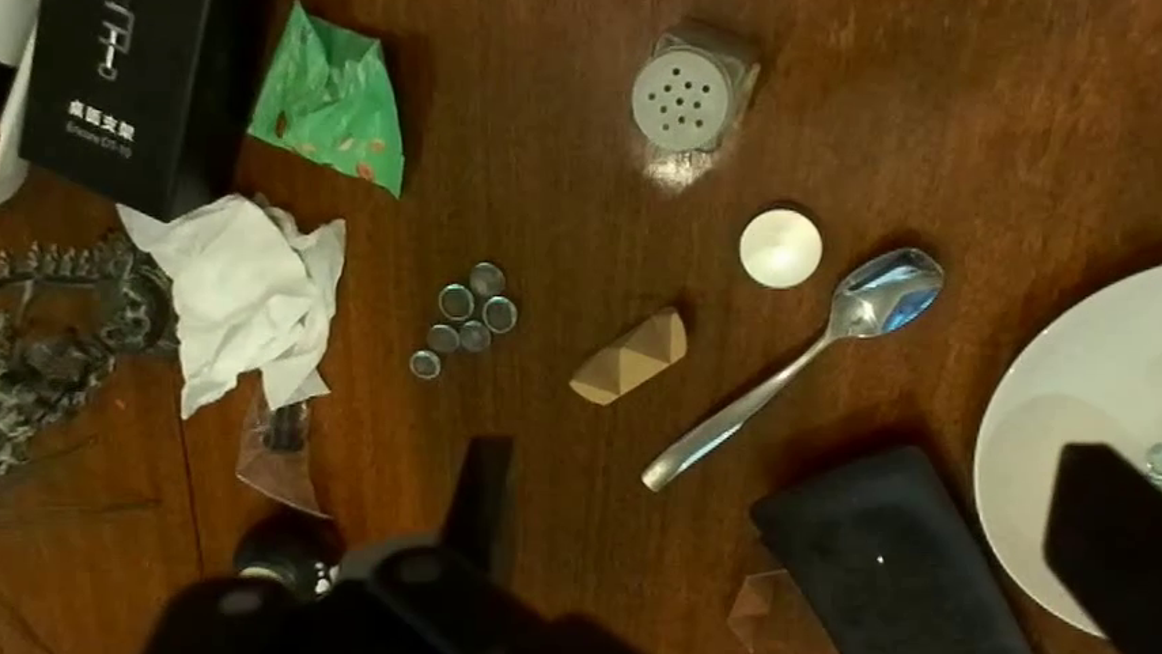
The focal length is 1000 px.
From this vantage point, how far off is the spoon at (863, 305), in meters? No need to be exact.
Around 0.50 m.
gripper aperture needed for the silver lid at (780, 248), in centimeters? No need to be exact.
Around 4 cm.
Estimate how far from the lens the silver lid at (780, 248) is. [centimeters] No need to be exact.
Around 51 cm.
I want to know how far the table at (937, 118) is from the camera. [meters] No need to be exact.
Around 0.48 m.
